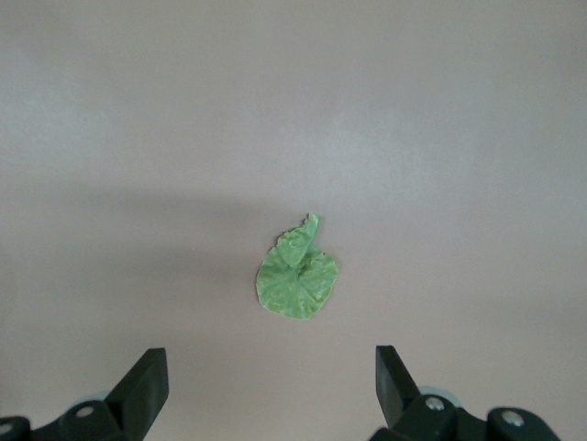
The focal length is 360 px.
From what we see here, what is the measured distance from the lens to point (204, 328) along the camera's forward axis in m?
0.500

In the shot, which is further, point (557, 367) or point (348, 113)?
point (557, 367)

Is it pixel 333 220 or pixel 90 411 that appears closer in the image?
pixel 90 411

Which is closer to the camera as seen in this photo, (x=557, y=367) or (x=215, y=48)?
(x=215, y=48)

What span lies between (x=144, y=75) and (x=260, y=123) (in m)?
0.161

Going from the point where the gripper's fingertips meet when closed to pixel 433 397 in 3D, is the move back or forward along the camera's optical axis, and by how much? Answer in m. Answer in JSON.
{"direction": "back", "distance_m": 0.054}

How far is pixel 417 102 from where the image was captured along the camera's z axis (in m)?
0.458

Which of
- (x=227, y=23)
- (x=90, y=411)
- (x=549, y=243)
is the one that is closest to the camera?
(x=90, y=411)

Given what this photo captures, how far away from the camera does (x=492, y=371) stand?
1.669 ft

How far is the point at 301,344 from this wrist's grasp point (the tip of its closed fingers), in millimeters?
360

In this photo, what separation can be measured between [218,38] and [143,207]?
24.0 centimetres

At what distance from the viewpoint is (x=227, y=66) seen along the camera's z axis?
0.451 meters

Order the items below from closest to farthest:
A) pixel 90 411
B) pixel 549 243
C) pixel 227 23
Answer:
pixel 90 411 < pixel 227 23 < pixel 549 243

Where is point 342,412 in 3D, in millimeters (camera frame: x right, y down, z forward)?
(69, 281, 519)

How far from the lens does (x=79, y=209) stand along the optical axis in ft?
1.563

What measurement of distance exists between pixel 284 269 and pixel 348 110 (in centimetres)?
22.5

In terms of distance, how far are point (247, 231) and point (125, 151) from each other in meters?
0.193

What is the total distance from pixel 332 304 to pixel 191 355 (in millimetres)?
214

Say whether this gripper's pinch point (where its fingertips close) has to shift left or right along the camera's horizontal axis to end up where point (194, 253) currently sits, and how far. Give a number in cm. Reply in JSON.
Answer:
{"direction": "left", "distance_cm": 12.7}

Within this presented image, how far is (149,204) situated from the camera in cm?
47.5

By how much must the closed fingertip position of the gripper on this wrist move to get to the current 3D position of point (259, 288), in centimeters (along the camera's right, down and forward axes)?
(-3.9, 3.0, 32.1)

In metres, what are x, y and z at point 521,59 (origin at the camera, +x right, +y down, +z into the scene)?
(0.289, -0.208, 0.451)

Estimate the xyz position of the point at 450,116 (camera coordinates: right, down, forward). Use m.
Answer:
(0.202, -0.138, 0.460)

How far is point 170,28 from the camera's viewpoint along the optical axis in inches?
17.50

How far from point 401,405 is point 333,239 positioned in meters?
0.372

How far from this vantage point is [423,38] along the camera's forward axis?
1.467 ft

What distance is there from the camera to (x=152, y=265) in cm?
48.7
